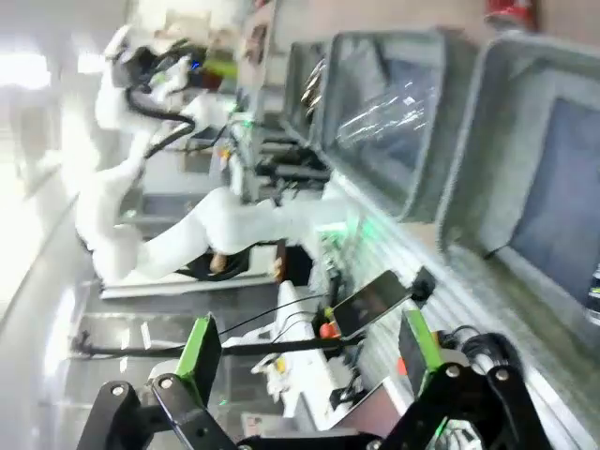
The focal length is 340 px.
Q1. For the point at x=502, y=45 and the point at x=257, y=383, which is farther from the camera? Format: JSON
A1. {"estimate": "point at x=257, y=383"}

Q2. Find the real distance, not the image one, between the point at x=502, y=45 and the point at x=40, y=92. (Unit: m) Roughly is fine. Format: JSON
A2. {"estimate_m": 3.2}

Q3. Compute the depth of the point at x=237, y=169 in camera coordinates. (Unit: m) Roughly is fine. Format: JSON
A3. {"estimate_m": 2.3}

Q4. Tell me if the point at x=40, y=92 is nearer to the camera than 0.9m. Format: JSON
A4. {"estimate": false}

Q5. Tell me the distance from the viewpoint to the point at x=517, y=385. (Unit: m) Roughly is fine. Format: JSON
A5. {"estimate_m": 0.1}

